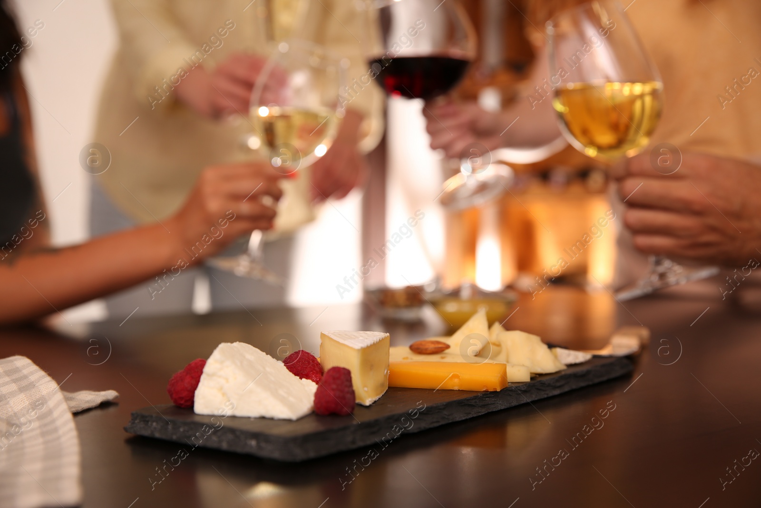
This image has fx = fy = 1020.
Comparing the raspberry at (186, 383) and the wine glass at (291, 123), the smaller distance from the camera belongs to the raspberry.
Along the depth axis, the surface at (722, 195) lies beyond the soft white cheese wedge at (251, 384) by 42 centimeters.
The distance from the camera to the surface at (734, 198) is 89 centimeters.
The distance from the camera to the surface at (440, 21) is 80 centimeters.
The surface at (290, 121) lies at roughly 88 centimeters from the camera.
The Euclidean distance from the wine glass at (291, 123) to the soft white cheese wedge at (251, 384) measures 45 centimeters.
